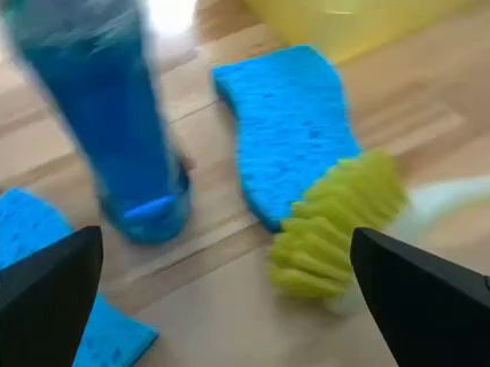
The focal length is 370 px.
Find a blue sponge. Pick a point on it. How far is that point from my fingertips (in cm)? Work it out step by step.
Where the fingertips would meet: pixel (234, 247), depth ≈ 11.0 cm
Blue sponge: pixel (280, 88), depth ≈ 21.6 cm
Forward = object depth − fingertip depth = 21.6 − 11.0 = 10.6 cm
Right of the fingertips ≈ 3.6 cm
Down from the fingertips ≈ -7.3 cm
Distance = √(forward² + right² + down²) = √(10.6² + 3.6² + (-7.3)²) = 13.4 cm
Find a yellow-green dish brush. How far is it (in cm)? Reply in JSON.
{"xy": [359, 197], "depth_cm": 16.3}
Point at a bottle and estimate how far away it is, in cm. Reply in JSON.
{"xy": [71, 14], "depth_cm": 9.1}
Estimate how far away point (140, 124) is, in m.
0.12
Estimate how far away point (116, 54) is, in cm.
9.7
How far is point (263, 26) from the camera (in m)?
0.27
